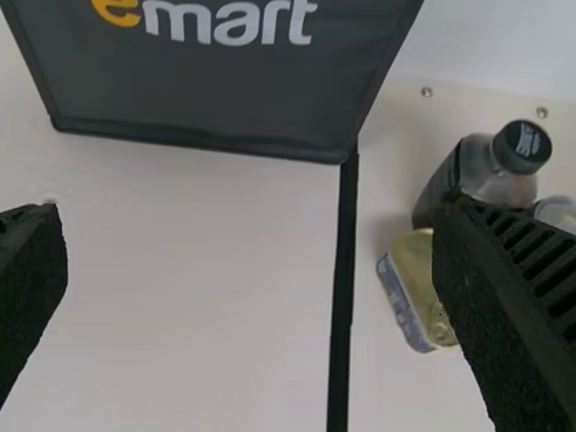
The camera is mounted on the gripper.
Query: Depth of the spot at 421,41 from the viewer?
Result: ~562 mm
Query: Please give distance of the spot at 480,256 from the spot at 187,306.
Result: ~404 mm
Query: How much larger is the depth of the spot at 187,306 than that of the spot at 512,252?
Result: ~378 mm
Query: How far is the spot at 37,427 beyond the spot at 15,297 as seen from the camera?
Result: ~327 mm
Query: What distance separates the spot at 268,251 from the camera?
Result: ~504 mm
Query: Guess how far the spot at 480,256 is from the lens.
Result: ~94 mm
